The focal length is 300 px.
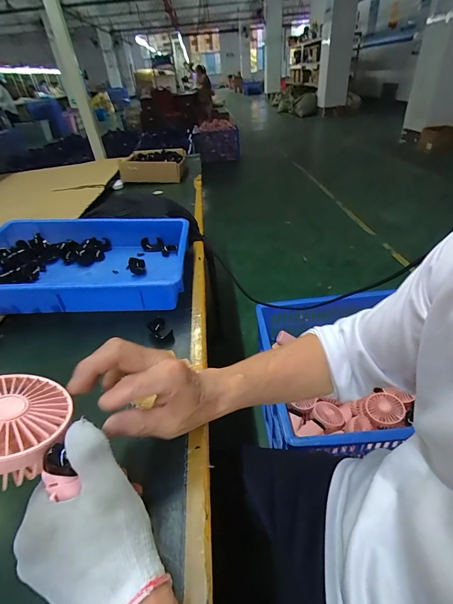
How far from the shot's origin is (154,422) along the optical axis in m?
0.255

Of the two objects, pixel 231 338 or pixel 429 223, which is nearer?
pixel 231 338

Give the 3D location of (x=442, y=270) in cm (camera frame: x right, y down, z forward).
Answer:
(18.7, -2.7, 26.4)

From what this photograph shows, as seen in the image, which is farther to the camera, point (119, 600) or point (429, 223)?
point (429, 223)

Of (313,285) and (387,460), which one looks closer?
(387,460)

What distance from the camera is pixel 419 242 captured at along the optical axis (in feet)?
6.529

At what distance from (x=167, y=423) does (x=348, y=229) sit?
88.98 inches

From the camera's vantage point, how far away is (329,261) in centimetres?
190.7

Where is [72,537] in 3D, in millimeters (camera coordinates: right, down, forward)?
(-94, 145, 187)

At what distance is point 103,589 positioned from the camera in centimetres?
17.8

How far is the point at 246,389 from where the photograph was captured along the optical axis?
0.327 metres

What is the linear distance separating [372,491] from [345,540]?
0.061m

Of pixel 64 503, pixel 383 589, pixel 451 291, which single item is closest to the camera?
pixel 64 503

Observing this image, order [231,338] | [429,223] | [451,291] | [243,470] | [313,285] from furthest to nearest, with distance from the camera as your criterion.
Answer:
[429,223] → [313,285] → [231,338] → [243,470] → [451,291]

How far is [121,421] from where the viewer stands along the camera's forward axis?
24.2 cm

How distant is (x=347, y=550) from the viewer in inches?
13.01

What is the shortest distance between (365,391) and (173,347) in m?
0.261

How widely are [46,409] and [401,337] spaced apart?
0.333 metres

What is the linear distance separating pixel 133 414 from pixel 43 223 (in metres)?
0.514

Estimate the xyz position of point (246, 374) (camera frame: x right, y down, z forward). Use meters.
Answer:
(0.022, 0.080, 0.338)

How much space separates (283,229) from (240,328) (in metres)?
1.115

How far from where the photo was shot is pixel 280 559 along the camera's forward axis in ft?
1.368

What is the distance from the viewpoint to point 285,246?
217.6cm
